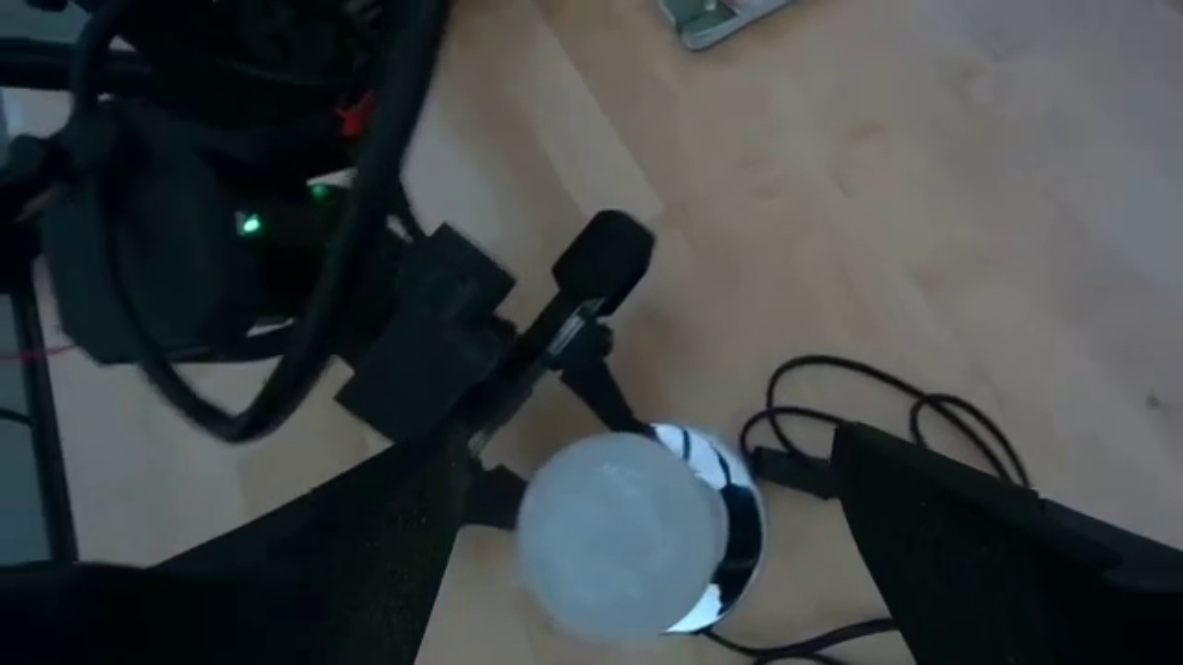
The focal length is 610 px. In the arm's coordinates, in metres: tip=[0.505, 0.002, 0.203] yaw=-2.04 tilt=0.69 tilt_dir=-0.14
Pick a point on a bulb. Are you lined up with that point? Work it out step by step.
Bulb: pixel (620, 527)
Going straight down, the gripper lands at: (721, 486)
Gap right in the image ≈ -0.020 m
Gap up in the image ≈ -0.017 m
Image right, in the arm's axes = (cos(yaw), sin(yaw)) = (cos(-2.04), sin(-2.04)) = (-0.452, -0.892)
Image up, in the arm's axes = (-sin(yaw), cos(yaw)) = (0.892, -0.452)
Move = gap right × image right + gap up × image up = -0.020 × (-0.452, -0.892) + (-0.017) × (0.892, -0.452) = (-0.006, 0.026) m
Target = tip + move = (0.505, 0.002) + (-0.006, 0.026) = (0.499, 0.028) m
Length of the move = √((-0.006)² + 0.026²) = 0.027 m
Lined up (within 0.02 m)? 0.027 ≥ 0.02, so no
